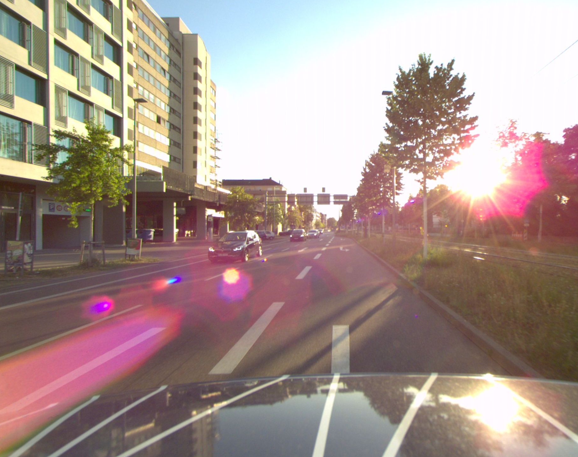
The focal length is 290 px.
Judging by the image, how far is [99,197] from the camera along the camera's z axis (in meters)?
15.2

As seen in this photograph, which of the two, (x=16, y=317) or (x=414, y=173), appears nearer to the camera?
(x=16, y=317)

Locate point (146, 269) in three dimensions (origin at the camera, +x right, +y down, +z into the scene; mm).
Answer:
(-6511, 1920, 14987)

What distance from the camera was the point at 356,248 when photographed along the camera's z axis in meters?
22.8

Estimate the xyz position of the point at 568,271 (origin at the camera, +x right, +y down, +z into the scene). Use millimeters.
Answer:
(9024, 1397, 7897)

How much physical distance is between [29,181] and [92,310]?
1635cm

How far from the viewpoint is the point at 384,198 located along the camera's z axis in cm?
1947

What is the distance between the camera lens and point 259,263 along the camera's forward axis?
14938mm

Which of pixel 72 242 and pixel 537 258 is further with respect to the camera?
pixel 72 242

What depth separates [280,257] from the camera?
17829mm

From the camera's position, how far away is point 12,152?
18.4 metres

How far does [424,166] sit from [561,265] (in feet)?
21.5

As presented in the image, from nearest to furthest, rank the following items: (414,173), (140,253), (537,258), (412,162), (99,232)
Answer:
1. (412,162)
2. (414,173)
3. (537,258)
4. (140,253)
5. (99,232)

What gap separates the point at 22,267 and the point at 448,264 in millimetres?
14941

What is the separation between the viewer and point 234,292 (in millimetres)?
8337

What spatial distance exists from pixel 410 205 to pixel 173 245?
148ft

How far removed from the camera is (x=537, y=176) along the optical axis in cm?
1760

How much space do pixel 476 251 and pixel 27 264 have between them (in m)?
20.6

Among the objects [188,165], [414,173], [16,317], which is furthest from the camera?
[188,165]

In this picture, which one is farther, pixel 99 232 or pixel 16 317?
pixel 99 232

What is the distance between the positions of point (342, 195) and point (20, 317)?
42.1 metres

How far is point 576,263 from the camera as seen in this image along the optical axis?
31.1 ft

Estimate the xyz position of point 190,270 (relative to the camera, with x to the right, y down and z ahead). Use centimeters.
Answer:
(-404, 183, 1331)
